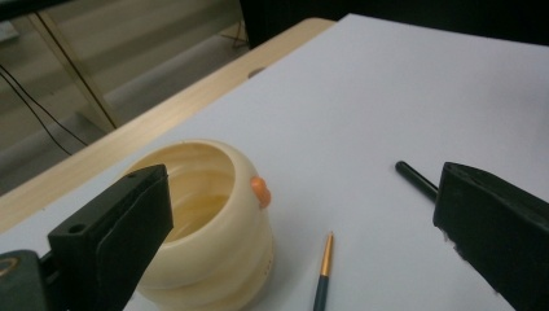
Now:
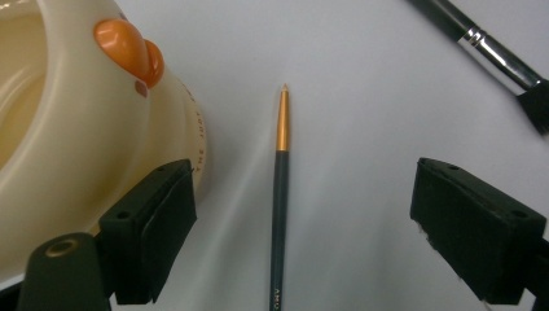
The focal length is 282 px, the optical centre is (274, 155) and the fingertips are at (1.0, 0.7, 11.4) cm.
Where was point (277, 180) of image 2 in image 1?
[317, 296]
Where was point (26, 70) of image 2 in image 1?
[191, 194]
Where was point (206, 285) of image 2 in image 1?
out of view
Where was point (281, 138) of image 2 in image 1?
[324, 266]
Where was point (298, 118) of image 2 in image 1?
[338, 254]
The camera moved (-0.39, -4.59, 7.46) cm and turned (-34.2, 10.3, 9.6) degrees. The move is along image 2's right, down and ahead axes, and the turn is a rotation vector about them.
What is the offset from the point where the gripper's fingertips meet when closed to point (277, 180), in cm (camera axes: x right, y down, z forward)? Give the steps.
Same point in image 1: (317, 296)
Lens distortion: small
With the camera's turn undone = (317, 296) rotated by (34.2, -10.3, -9.6) degrees = (270, 113)
Shift in y = 113 − 180 = -67 px
Pixels from centre = 113 − 155 = -42 px
Depth = (focal length × move down − pixels from centre × move ahead) ÷ shift = (282 × (-4.59) − (-42) × 7.46) ÷ (-67) = (-1294.38 − (-313.32)) ÷ (-67) = -981.06 ÷ (-67) = 14.6 cm
Right of the camera = (x − centre x) × depth ÷ focal length = (277 − 274) × 14.6 ÷ 282 = 0.2 cm
Down from the camera = (y − centre y) × depth ÷ focal length = (180 − 155) × 14.6 ÷ 282 = 1.3 cm
From the fingertips = (right, down, depth) − fingertips = (0.2, 1.3, 14.6) − (1.0, 0.7, 11.4) = (-0.8, 0.6, 3.2) cm
Between the fingers? no
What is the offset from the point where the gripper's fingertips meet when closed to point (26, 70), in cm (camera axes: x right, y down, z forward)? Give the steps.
Same point in image 1: (191, 194)
Lens distortion: small
With the camera's turn undone = (191, 194) rotated by (34.2, -10.3, -9.6) degrees = (114, 34)
Shift in x = 114 − 26 = 88 px
Pixels from centre = 114 − 274 = -160 px
Depth = (focal length × move right − pixels from centre × move ahead) ÷ shift = (282 × (-0.39) − (-160) × 7.46) ÷ 88 = (-109.98 − (-1193.6)) ÷ 88 = 1083.62 ÷ 88 = 12.3 cm
Right of the camera = (x − centre x) × depth ÷ focal length = (26 − 274) × 12.3 ÷ 282 = -10.8 cm
Down from the camera = (y − centre y) × depth ÷ focal length = (70 − 155) × 12.3 ÷ 282 = -3.7 cm
From the fingertips = (right, down, depth) − fingertips = (-10.8, -3.7, 12.3) − (1.0, 0.7, 11.4) = (-11.8, -4.4, 0.9) cm
Between the fingers? no
